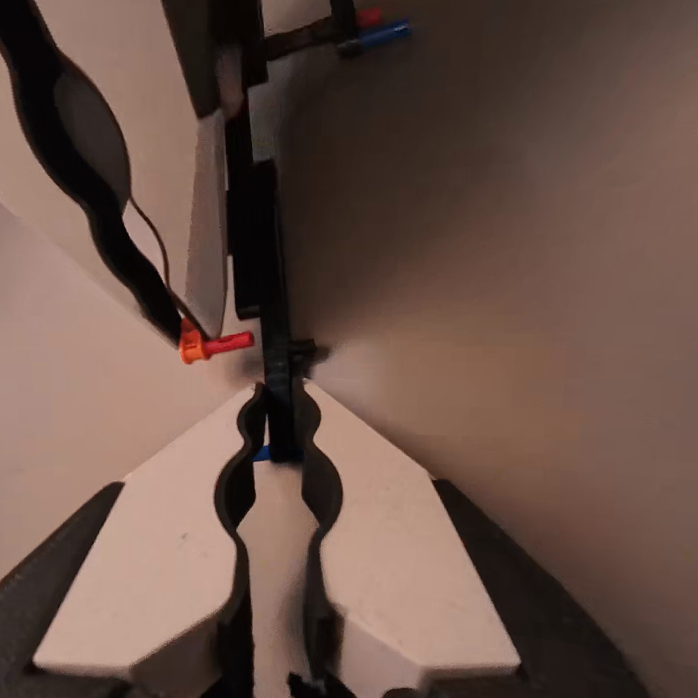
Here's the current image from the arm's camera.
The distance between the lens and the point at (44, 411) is 19.8 cm.
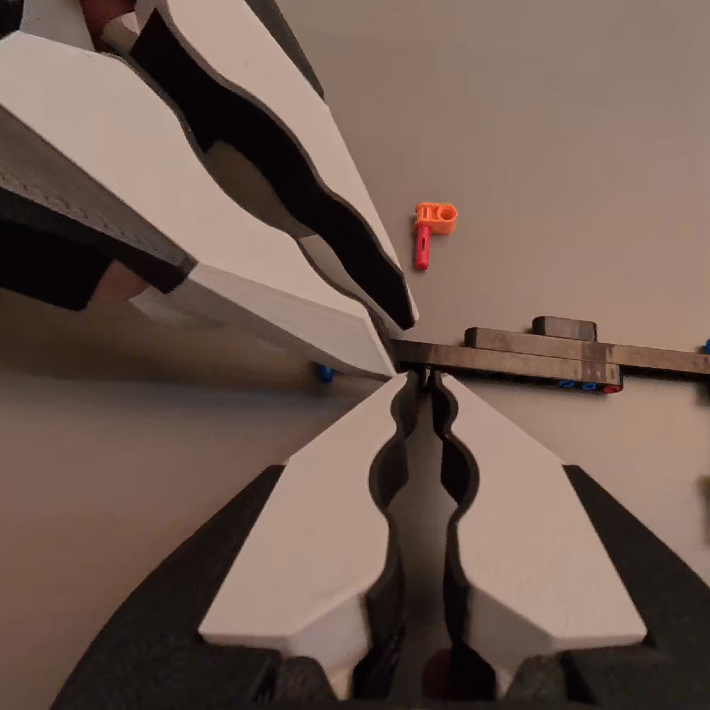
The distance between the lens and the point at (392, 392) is 11.9 cm.
